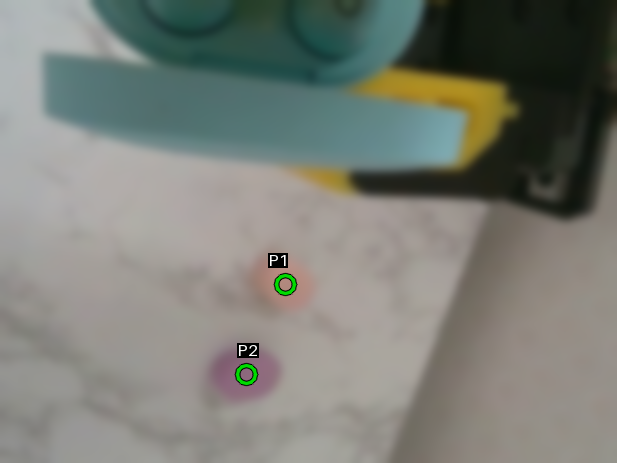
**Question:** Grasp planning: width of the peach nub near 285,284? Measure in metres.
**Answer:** 0.040 m

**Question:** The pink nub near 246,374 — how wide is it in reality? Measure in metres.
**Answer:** 0.044 m

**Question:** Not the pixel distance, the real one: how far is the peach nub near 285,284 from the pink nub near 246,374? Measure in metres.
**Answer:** 0.084 m

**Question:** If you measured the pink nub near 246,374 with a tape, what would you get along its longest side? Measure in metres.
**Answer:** 0.062 m

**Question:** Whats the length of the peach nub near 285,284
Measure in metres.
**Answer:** 0.058 m

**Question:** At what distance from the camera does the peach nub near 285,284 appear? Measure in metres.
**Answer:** 0.501 m

